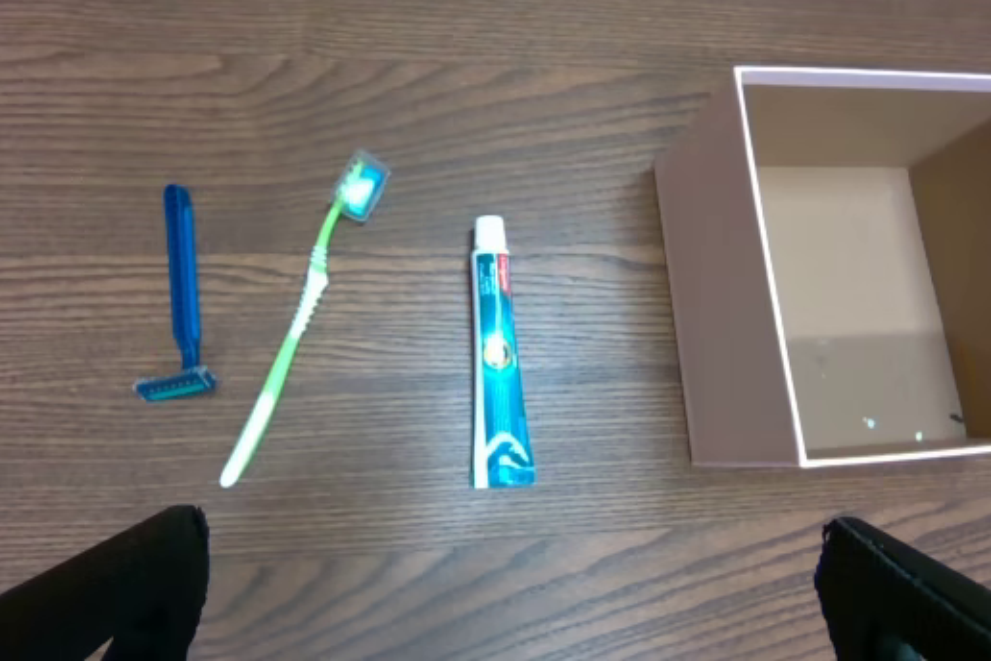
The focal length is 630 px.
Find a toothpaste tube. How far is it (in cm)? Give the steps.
Pixel: (504, 467)
Edge pixels: (501, 219), (504, 485)
Span in the image = sqrt((504 - 501)^2 + (485 - 219)^2) = 266 px
Real span: about 14.1 cm
Depth = focal length * real span / span in the image = 630 * 14.1 / 266 = 33.4 cm
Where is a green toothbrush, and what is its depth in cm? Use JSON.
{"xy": [363, 181], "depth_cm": 34.1}
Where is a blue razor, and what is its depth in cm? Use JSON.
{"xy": [193, 381], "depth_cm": 30.7}
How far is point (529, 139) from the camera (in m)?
0.379
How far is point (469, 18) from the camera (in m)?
0.392
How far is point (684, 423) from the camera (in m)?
0.355
